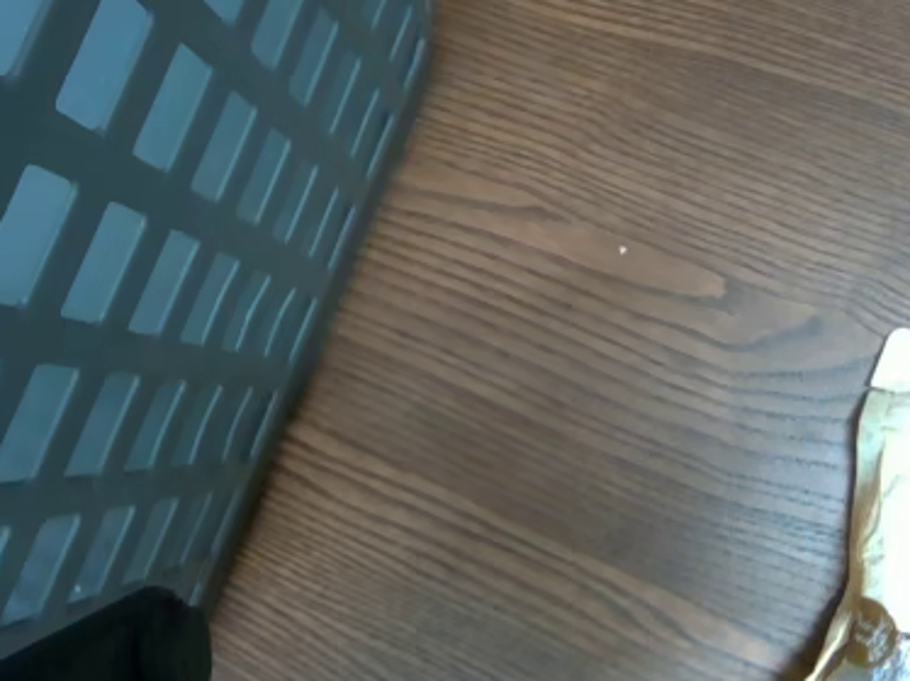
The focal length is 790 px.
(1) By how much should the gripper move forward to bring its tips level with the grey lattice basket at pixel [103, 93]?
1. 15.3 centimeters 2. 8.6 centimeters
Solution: 2
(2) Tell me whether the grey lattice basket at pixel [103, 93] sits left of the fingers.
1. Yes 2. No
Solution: 1
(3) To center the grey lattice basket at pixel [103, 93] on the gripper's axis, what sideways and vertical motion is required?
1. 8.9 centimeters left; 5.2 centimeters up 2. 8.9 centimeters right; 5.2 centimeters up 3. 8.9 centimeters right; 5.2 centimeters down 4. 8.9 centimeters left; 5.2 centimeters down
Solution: 1
